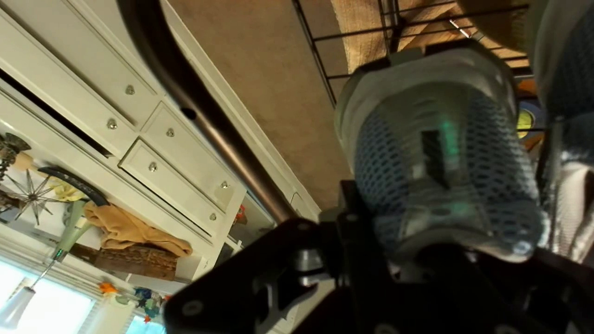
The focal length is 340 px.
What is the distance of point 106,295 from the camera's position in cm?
170.6

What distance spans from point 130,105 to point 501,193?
4.950ft

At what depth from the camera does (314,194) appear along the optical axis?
8.838 ft

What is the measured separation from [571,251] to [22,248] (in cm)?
182.7

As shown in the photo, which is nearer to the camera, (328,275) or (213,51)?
(328,275)

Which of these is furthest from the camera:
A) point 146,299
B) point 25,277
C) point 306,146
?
point 306,146

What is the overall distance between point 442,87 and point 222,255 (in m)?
1.98

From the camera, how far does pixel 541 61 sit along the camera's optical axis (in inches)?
5.20

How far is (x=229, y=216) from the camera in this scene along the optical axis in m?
1.89

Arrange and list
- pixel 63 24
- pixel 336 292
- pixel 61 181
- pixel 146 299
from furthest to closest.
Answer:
pixel 146 299 > pixel 61 181 > pixel 63 24 > pixel 336 292

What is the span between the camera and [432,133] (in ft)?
0.39

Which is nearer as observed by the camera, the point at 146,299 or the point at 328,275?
the point at 328,275

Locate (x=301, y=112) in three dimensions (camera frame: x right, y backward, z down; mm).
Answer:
(13, -1953, -318)

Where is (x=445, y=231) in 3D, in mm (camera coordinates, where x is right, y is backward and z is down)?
(45, -104, 19)

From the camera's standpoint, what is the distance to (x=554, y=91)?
124 millimetres

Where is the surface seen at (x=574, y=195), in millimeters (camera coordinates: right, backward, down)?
(98, -121, 10)

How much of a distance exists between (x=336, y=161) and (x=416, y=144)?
2.15 m

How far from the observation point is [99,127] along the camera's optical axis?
1233 mm

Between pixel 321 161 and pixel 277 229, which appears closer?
pixel 277 229

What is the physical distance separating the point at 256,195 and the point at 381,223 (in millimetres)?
86

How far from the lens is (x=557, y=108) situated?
123 mm

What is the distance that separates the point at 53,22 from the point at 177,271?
3.764ft

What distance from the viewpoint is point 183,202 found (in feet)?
5.28
